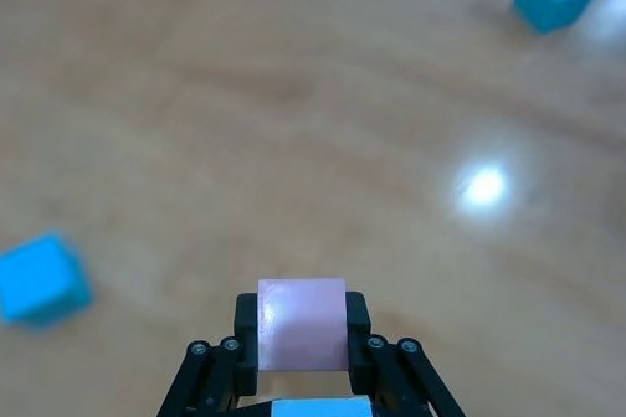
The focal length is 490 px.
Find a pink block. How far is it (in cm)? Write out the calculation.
Pixel: (302, 313)
Edges: (301, 280), (303, 370)
Apparent span = sqrt((303 - 301)^2 + (370 - 280)^2) = 90 px
Actual span: about 2.9 cm
Distance = focal length * actual span / apparent span = 490 * 2.9 / 90 = 15.8 cm
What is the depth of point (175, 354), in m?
0.227
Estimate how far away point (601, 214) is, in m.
0.252
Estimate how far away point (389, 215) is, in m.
0.256
